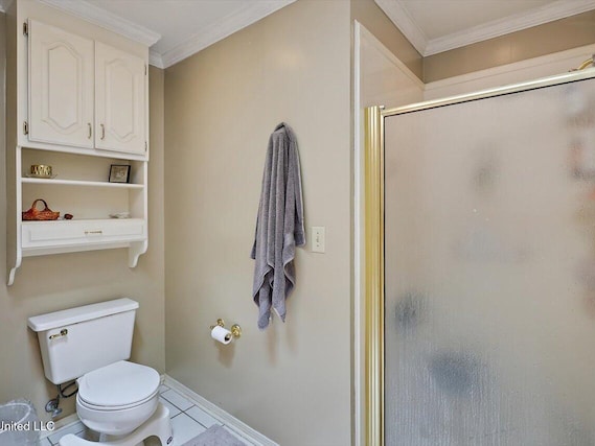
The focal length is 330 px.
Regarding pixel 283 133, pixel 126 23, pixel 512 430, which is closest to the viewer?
pixel 512 430

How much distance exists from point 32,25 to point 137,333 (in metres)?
1.91

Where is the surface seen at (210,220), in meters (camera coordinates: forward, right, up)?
(2.10, -0.55, 0.01)

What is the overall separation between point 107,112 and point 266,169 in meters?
1.02

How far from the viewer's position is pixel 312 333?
1.61 metres

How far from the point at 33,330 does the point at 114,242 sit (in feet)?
2.02

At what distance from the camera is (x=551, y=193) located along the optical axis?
1.13 m

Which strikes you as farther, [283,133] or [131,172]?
[131,172]

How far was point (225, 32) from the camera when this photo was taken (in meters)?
1.95

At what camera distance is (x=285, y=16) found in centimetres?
166

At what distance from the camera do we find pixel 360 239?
1513 millimetres

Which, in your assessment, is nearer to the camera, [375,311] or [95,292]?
[375,311]

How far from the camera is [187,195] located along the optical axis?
2260 millimetres

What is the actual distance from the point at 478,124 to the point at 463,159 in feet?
0.45

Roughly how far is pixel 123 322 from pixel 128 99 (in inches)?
53.8

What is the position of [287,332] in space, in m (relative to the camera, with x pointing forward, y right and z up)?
(1.71, -0.05, -0.57)

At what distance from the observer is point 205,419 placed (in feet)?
6.80

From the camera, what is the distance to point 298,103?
1.62m

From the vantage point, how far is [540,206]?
45.4 inches

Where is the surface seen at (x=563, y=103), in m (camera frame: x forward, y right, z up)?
(1.11, 0.90, 0.40)

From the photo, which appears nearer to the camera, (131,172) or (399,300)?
(399,300)

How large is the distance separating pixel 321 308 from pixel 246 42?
4.97ft

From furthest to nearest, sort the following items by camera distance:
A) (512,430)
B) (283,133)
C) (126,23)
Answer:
(126,23) → (283,133) → (512,430)
